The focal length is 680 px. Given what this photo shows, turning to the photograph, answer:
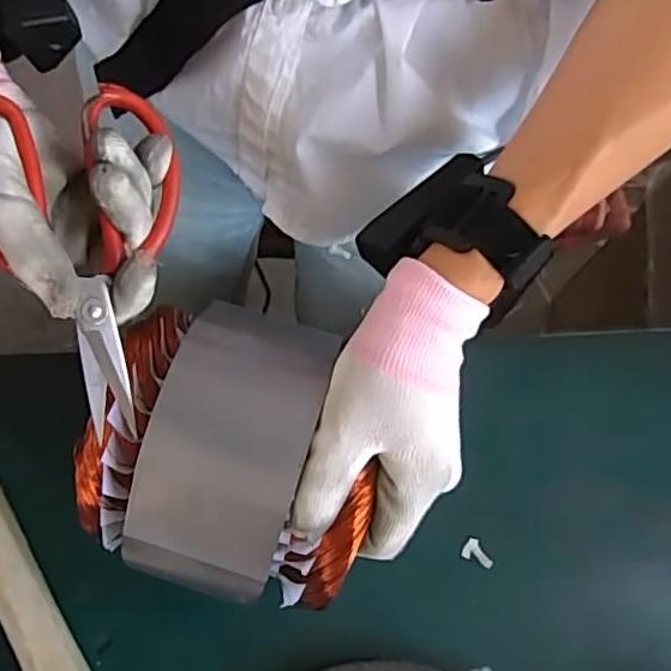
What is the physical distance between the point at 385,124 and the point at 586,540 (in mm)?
286

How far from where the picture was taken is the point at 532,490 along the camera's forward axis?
1.503ft

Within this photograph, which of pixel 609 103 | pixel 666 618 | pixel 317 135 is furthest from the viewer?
pixel 666 618

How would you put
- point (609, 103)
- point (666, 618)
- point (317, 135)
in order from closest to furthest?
point (609, 103) → point (317, 135) → point (666, 618)

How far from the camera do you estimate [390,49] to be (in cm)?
32.8

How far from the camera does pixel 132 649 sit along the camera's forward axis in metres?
0.384

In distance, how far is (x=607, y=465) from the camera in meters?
0.471

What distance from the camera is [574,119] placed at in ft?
1.005

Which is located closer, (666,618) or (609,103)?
(609,103)

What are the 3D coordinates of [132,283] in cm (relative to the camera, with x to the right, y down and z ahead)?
(-9.3, -2.2, 29.9)

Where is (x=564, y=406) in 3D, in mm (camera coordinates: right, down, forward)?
(149, 51, 482)

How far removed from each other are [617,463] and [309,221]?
0.262 m

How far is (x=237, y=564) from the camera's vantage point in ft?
0.989

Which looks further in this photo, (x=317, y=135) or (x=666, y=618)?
(x=666, y=618)

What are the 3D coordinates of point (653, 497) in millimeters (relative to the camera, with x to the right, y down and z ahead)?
(201, 108, 469)

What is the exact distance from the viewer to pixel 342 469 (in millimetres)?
295

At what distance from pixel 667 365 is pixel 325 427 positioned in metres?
0.303

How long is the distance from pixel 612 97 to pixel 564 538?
0.886 ft

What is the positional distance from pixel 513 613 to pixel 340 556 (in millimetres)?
164

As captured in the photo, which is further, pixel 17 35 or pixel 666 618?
pixel 666 618

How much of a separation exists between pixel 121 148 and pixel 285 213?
0.119 meters

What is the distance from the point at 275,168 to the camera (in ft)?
1.259

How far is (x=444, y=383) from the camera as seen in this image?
1.044 feet
